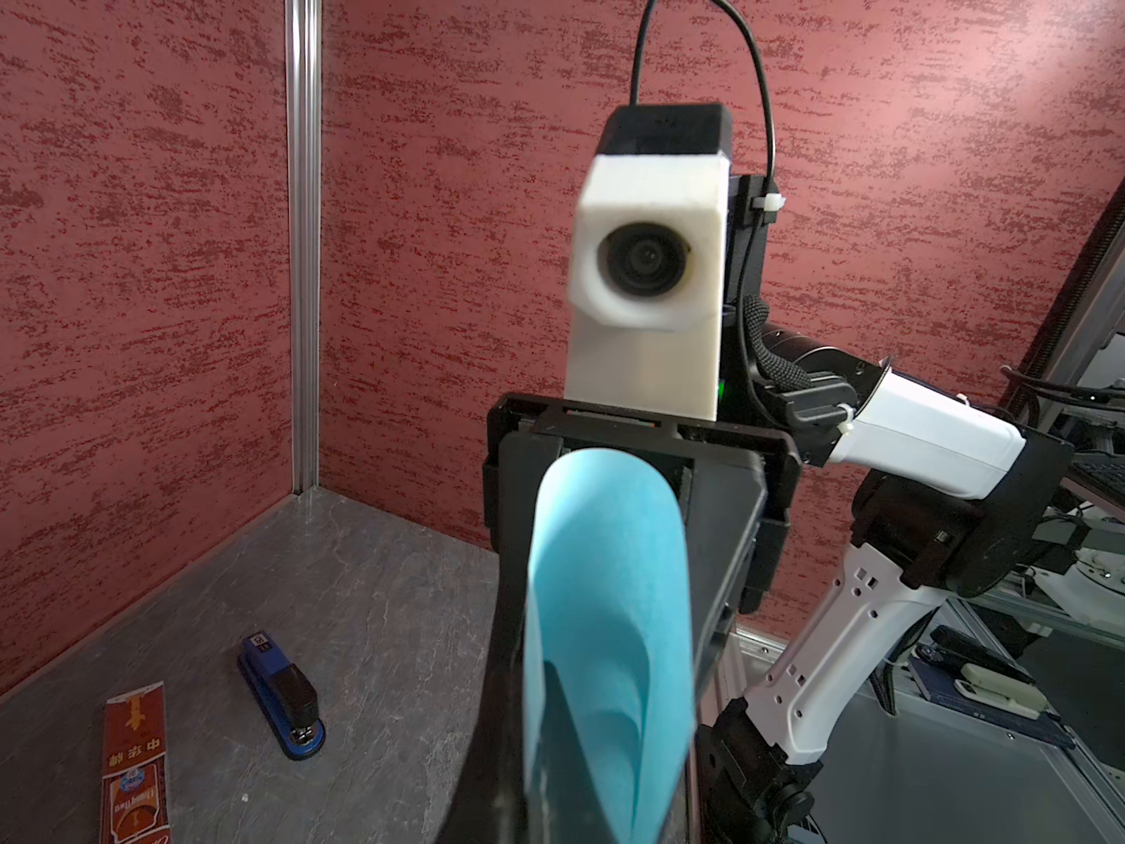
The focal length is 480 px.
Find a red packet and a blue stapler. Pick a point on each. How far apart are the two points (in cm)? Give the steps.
Red packet: at (132, 719), depth ~ 48.7 cm
Blue stapler: at (283, 690), depth ~ 50.5 cm
Offset across the image ~ 14.7 cm
Depth offset = 50.5 - 48.7 = 1.8 cm
Total distance = sqrt(offset across the image**2 + depth offset**2) = sqrt(14.7**2 + 1.8**2) = 14.8 cm
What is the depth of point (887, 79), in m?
0.54
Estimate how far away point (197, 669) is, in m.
0.56
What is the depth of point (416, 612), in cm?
69.5
